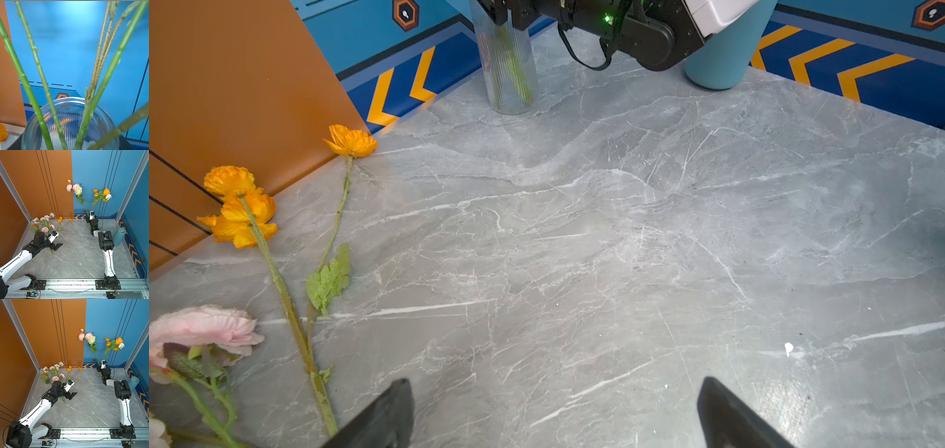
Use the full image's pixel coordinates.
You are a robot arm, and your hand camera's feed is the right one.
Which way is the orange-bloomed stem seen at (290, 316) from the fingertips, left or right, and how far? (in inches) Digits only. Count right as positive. -10.6
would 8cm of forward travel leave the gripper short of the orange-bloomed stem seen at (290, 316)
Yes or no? yes
